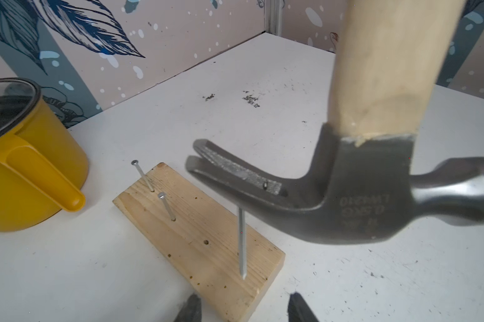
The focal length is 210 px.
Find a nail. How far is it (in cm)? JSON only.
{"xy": [164, 200], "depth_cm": 23.5}
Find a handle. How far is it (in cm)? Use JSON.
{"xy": [396, 34], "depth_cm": 5.8}
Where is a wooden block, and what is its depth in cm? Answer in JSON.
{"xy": [196, 241], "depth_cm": 22.2}
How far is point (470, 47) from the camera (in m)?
0.416
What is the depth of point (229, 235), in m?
0.223
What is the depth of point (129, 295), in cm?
23.3
